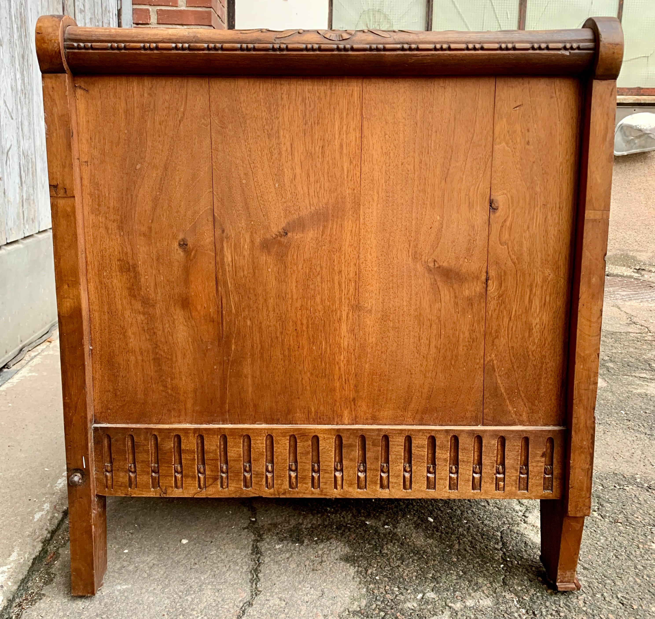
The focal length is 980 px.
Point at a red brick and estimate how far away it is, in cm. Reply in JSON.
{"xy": [184, 16], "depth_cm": 334.0}
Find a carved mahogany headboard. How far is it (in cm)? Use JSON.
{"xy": [327, 260], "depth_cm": 177.8}
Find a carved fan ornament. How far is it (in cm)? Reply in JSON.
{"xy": [334, 34], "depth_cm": 169.1}
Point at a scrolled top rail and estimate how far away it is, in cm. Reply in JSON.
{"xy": [331, 51], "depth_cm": 168.0}
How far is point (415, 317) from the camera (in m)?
1.791
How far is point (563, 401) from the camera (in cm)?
181.3
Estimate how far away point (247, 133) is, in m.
1.740
